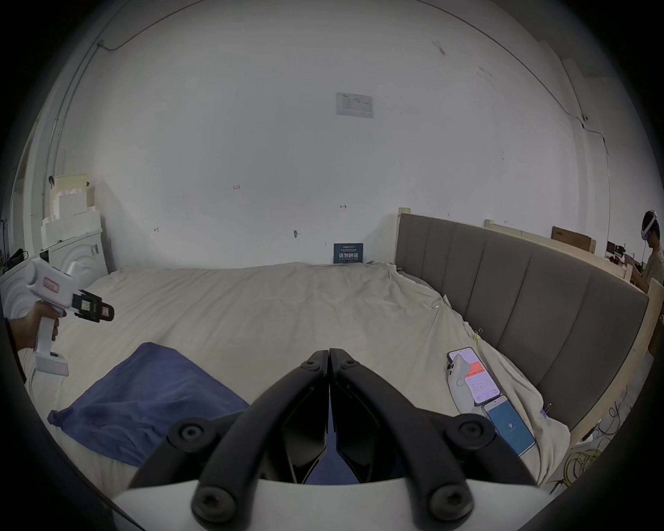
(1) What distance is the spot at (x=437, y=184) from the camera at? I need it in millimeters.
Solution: The spot at (x=437, y=184) lies at roughly 1106 mm from the camera.
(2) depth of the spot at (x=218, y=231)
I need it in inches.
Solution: In this image, the depth of the spot at (x=218, y=231) is roughly 40.9 in.
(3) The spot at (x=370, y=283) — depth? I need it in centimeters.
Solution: The estimated depth of the spot at (x=370, y=283) from the camera is 82.3 cm.
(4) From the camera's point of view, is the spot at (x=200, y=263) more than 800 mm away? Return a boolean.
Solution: true
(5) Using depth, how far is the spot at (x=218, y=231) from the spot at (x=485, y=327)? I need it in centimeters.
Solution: The spot at (x=485, y=327) lies at a distance from the spot at (x=218, y=231) of about 132.3 cm.
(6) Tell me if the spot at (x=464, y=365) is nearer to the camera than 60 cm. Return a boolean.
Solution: true
